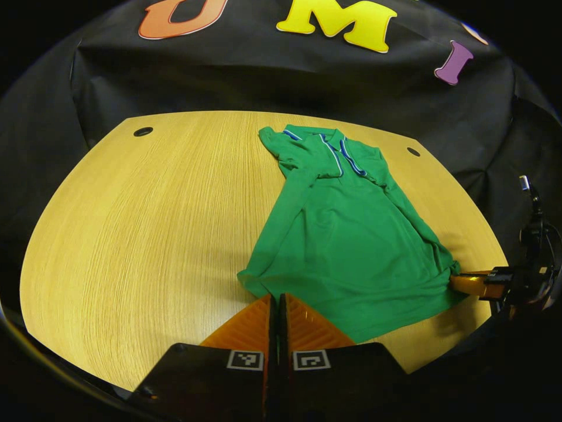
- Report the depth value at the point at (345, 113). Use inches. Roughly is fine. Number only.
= 19
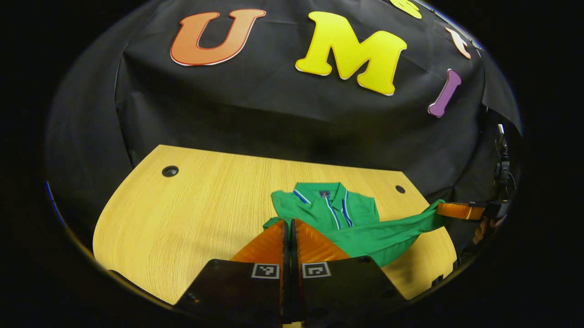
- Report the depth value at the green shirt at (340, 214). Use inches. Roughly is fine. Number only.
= 12
